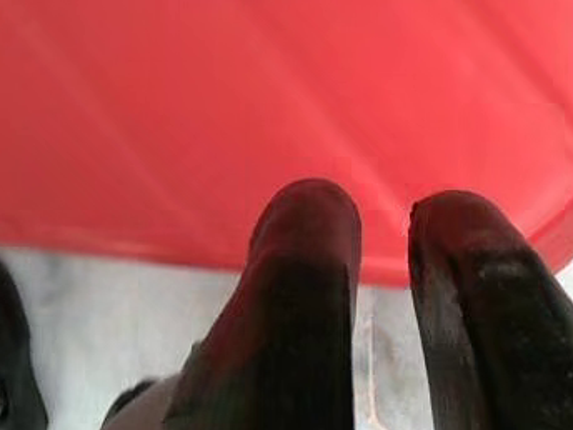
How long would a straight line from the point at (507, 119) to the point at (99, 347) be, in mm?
about 557 mm

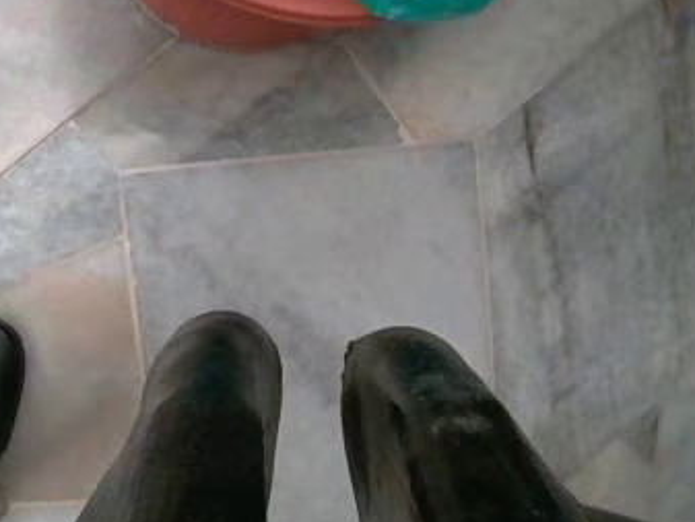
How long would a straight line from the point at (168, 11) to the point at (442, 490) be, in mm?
about 576 mm

